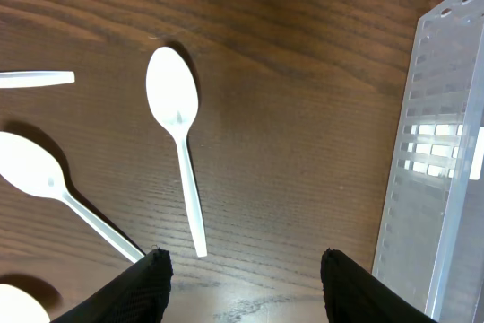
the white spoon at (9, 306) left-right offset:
Left: 19 centimetres.
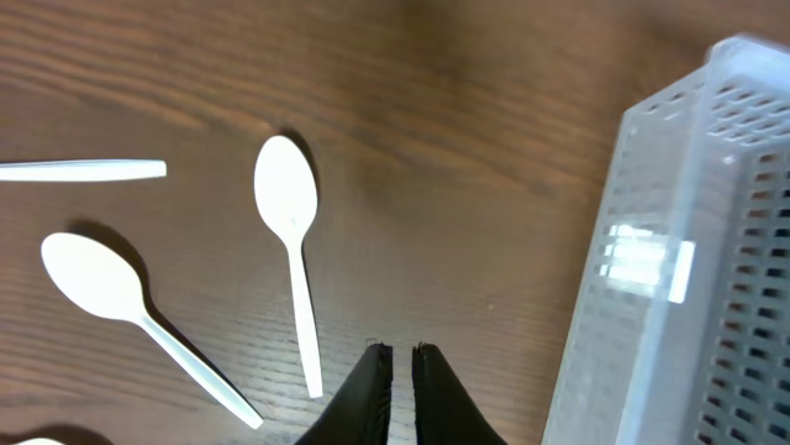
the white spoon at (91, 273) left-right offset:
Left: 19 centimetres.
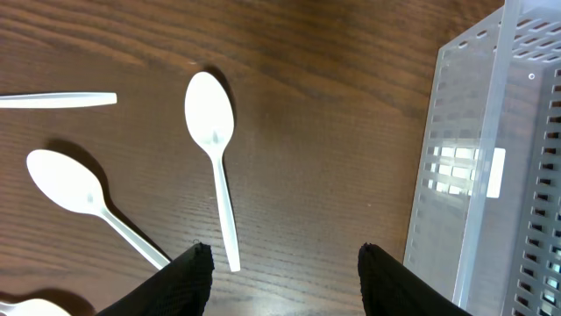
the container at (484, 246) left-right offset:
Right: 19 centimetres.
